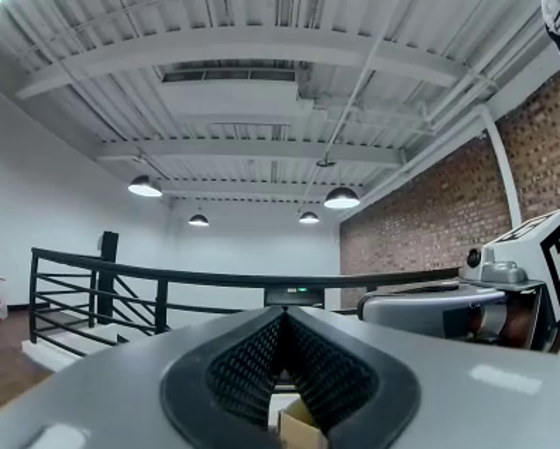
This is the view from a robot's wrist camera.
**how far away is pixel <174, 144> from pixel <394, 102>
Answer in m.**
3.35 meters.

**Where along the depth axis is pixel <461, 228>, counting from the camera, in m?**
2.23 meters.

**Let me know the depth of pixel <344, 132>. Answer in m.**
3.03 meters.

**Give the 3D distance separating pixel <461, 228> and pixel <109, 283>. Answer in m.**
4.48 meters.

**What distance separates pixel <96, 91> from pixel <467, 160>, in m?**
4.79 meters.

